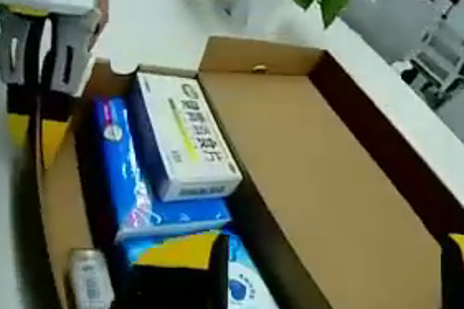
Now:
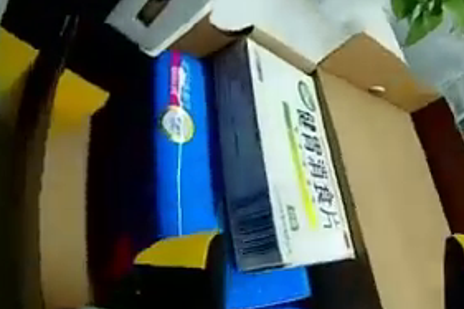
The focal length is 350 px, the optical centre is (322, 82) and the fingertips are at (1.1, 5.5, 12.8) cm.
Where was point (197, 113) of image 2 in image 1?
[122, 122]
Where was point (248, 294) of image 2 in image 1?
[173, 217]
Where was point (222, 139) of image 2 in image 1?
[140, 132]
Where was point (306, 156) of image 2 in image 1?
[190, 124]
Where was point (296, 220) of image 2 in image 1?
[179, 158]
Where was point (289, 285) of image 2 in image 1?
[206, 210]
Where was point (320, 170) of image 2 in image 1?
[203, 130]
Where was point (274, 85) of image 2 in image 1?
[160, 92]
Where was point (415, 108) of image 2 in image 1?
[307, 70]
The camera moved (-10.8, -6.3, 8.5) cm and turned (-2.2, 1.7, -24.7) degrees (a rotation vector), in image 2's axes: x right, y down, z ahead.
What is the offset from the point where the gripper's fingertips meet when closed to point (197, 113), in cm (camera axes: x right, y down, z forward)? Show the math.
In image 1: (122, 122)
Lens distortion: too large to triangulate
Depth by eye ≈ 16.5 cm
Right of the camera ≈ -6.2 cm
Down from the camera ≈ 1.5 cm
Offset = (right, down, depth) − fingertips = (-6.2, 1.5, 16.5) − (1.1, 5.5, 12.8) = (-7.3, -4.0, 3.7) cm
If I closed now, would that point be between the fingertips? no
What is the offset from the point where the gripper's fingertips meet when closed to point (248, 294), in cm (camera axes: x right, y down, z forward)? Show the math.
In image 1: (173, 217)
Lens distortion: too large to triangulate
Depth by eye ≈ 13.5 cm
Right of the camera ≈ -3.3 cm
Down from the camera ≈ 9.6 cm
Offset = (right, down, depth) − fingertips = (-3.3, 9.6, 13.5) − (1.1, 5.5, 12.8) = (-4.4, 4.1, 0.7) cm
If I closed now, would that point be between the fingertips? no
